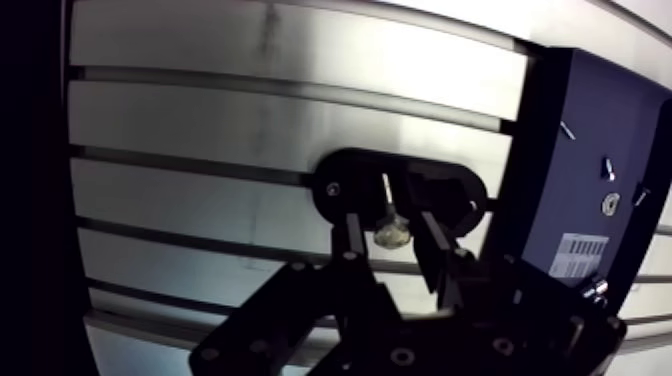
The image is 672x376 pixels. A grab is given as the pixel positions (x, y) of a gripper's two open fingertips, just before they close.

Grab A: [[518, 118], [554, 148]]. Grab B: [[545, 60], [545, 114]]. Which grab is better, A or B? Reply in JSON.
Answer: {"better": "A", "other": "too_narrow"}

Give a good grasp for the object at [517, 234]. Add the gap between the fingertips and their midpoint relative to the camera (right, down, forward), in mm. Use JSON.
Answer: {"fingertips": [[500, 120], [567, 148]], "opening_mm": 54, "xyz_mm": [125, -33, 196]}

